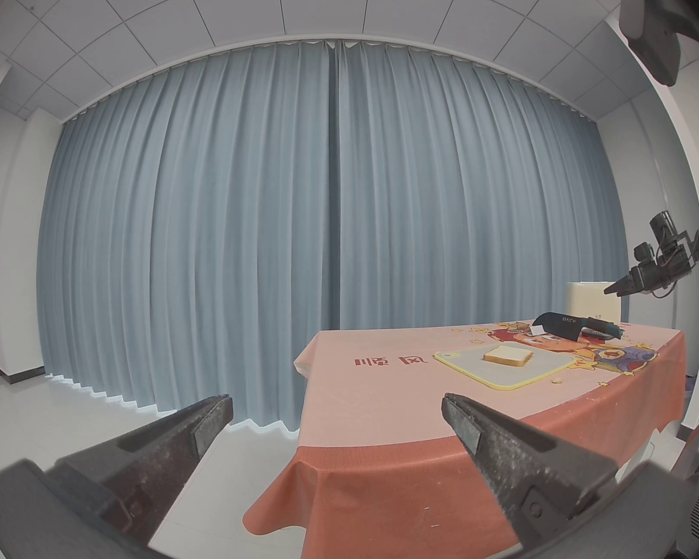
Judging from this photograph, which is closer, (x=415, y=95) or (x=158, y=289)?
(x=158, y=289)

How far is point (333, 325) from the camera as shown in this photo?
1218mm

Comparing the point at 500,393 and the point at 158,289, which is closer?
the point at 500,393

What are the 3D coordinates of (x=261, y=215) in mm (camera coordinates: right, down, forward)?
(-485, -362, 1184)

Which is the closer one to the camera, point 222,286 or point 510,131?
point 222,286

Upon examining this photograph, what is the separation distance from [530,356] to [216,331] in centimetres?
136.8

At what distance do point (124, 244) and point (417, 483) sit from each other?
5.980 feet

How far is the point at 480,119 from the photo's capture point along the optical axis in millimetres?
1389

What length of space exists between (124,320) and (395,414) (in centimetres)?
169.2

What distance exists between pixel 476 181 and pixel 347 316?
1220 mm

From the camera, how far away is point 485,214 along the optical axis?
4.439ft

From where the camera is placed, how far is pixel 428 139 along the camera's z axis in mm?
1337

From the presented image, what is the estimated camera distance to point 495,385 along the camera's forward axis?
0.923ft

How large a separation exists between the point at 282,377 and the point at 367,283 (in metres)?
0.721

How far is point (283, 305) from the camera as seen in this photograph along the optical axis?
1.178 metres

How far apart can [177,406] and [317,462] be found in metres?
1.540

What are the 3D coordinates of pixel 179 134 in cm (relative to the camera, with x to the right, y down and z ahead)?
(-112.0, -100.5, 112.8)

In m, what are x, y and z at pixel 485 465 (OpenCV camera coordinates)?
(0.051, 0.067, 0.061)

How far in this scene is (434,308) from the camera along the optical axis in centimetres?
130.2

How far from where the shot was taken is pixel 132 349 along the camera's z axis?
1.048 metres

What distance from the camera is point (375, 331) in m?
0.717

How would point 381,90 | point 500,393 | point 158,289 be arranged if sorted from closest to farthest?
point 500,393, point 158,289, point 381,90

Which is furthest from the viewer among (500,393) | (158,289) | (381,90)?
(381,90)
